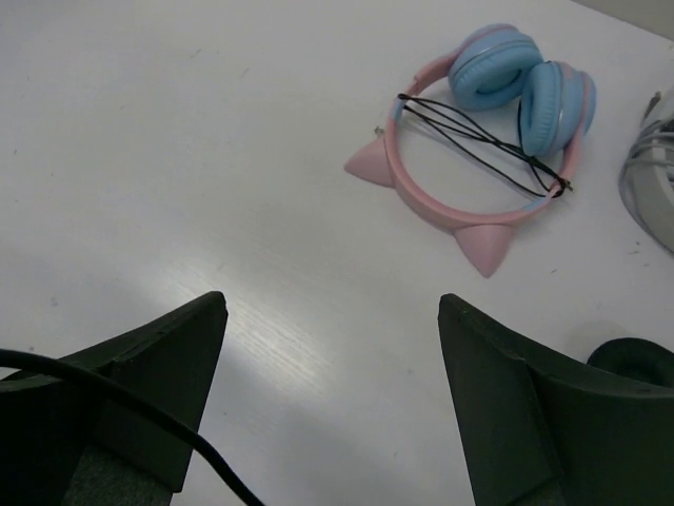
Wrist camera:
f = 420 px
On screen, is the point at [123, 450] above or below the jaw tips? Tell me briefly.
In the shot, the point at [123, 450] is below the jaw tips.

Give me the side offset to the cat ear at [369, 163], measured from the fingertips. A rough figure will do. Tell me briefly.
Around 1 inch right.

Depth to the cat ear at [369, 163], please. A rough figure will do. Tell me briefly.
15 inches from the camera.

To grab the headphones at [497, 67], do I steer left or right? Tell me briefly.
Should be right.

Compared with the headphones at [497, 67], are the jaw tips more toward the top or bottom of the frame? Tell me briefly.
The jaw tips are closer to the bottom edge than the headphones at [497, 67].

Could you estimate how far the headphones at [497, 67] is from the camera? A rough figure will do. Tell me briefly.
Looks like 15 inches.

